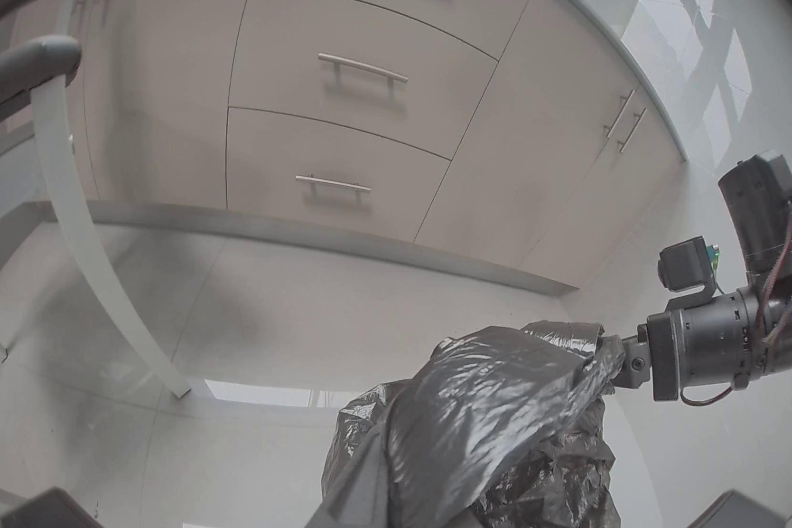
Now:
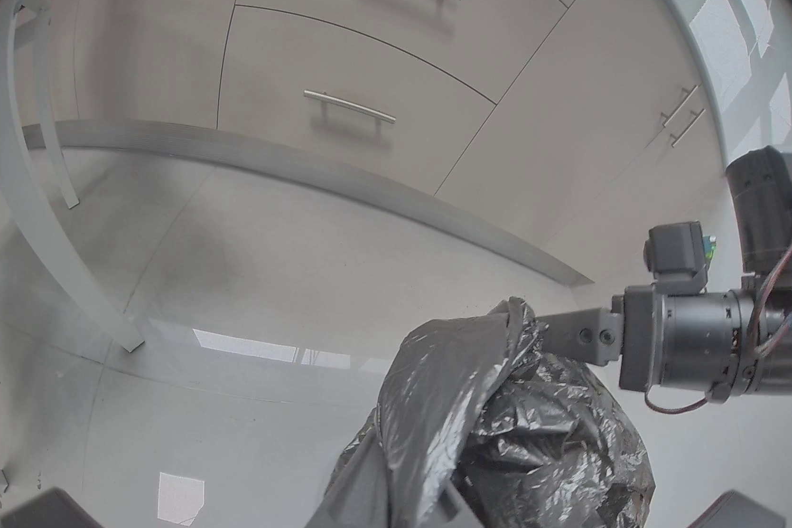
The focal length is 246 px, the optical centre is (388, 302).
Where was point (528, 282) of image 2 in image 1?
[516, 299]
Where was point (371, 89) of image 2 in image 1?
[348, 167]
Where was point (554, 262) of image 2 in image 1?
[537, 277]
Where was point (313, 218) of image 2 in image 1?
[316, 275]
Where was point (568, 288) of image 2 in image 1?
[555, 298]
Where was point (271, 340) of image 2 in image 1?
[294, 379]
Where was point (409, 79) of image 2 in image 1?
[377, 154]
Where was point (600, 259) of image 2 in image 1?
[579, 266]
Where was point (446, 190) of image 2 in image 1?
[423, 236]
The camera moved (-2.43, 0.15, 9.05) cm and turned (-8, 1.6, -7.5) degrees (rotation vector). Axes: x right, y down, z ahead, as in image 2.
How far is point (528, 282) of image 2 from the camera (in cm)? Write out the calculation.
In image 1: (516, 299)
Lens distortion: too large to triangulate
Estimated depth ≈ 74.1 cm
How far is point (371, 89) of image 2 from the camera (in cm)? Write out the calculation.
In image 1: (348, 167)
Lens distortion: too large to triangulate
Estimated depth ≈ 31.9 cm
